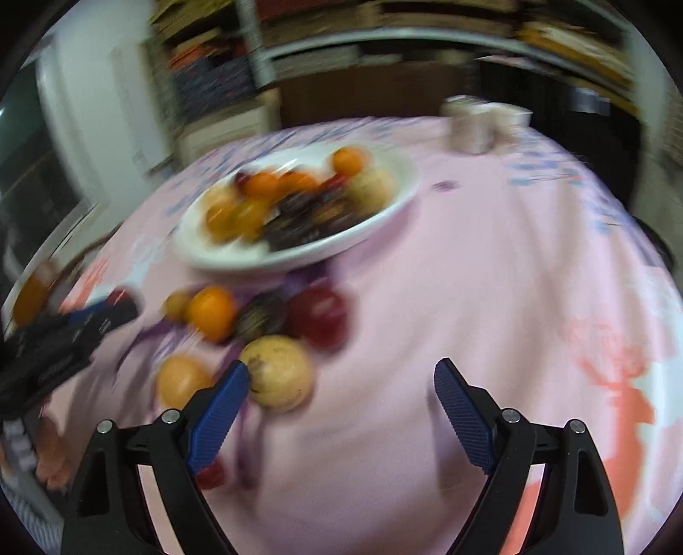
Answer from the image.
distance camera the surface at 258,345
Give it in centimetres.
13.0 cm
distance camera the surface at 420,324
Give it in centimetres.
16.0 cm
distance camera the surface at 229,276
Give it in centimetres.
22.0 cm
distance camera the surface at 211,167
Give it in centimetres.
46.6 cm
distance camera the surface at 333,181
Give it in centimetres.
24.0 cm
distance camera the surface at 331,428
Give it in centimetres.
12.6 cm
